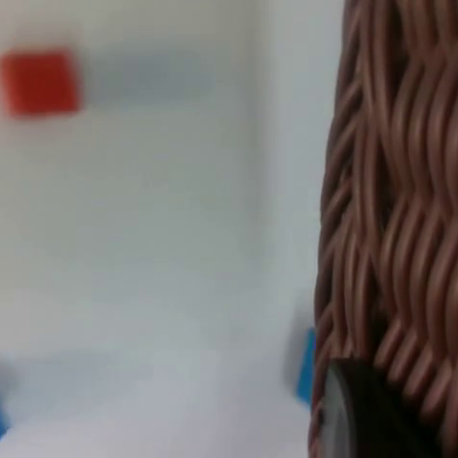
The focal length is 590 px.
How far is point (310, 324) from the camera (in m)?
0.384
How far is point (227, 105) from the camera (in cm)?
33.3
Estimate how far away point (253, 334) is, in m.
0.368
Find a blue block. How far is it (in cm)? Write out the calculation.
Position in the image: (304, 383)
Edges: (303, 401), (309, 330)
Size in the image = sqrt((309 - 303)^2 + (401 - 330)^2) = 71 px
Physical size: about 4.7 cm
Distance from the camera = focal length * physical size / size in the image = 590 * 4.7 / 71 = 39.1 cm
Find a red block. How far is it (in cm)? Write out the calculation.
Position in the image: (39, 81)
Edges: (1, 85), (78, 80)
Size in the image = sqrt((78 - 1)^2 + (85 - 80)^2) = 77 px
Physical size: about 3.5 cm
Distance from the camera = focal length * physical size / size in the image = 590 * 3.5 / 77 = 26.8 cm
